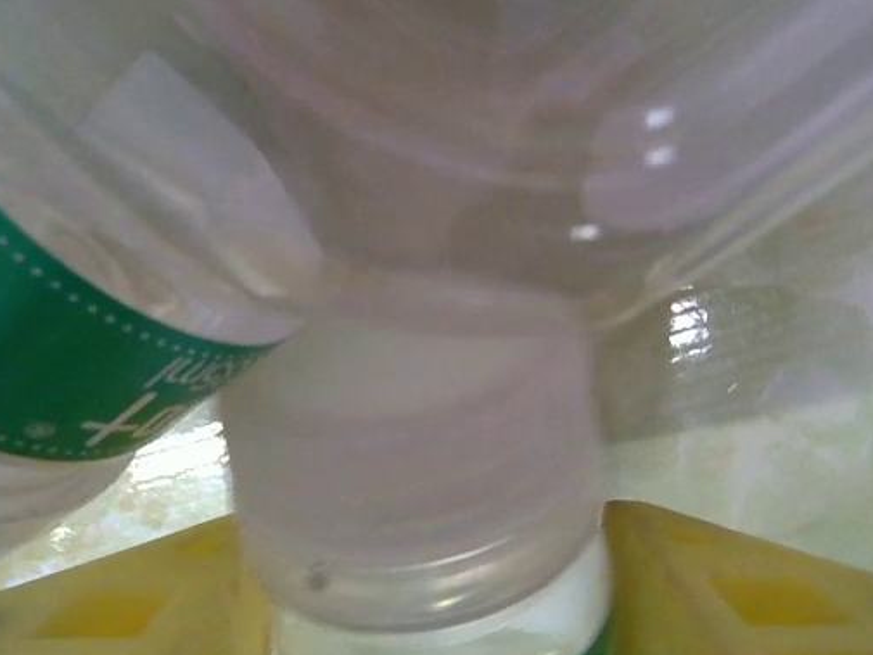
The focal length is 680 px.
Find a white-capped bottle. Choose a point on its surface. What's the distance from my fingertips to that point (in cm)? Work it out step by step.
Where the fingertips would meet: at (441, 539), depth ≈ 9.3 cm
White-capped bottle: at (414, 448), depth ≈ 8.0 cm
Forward = object depth - fingertip depth = 8.0 - 9.3 = -1.3 cm
Right of the fingertips ≈ -0.3 cm
Down from the fingertips ≈ -1.6 cm
Straight-line distance = sqrt(forward^2 + right^2 + down^2) = sqrt((-1.3)^2 + (-0.3)^2 + (-1.6)^2) = 2.1 cm
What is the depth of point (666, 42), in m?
0.081
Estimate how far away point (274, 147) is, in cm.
8.5
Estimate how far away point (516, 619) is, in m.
0.077
